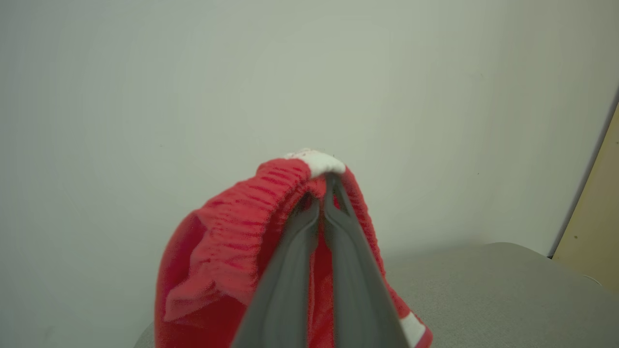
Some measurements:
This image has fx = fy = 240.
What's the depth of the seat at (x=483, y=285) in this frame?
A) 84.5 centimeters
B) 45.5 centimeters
B
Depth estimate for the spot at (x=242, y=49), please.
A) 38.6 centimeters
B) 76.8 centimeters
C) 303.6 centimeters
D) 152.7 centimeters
A
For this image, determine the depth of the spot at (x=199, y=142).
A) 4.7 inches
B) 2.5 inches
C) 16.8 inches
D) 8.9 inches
C
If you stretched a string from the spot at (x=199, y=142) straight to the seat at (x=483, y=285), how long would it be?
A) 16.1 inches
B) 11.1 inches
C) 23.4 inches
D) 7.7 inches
C
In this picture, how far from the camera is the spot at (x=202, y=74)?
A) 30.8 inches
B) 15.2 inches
B
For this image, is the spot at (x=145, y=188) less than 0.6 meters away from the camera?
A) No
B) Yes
B
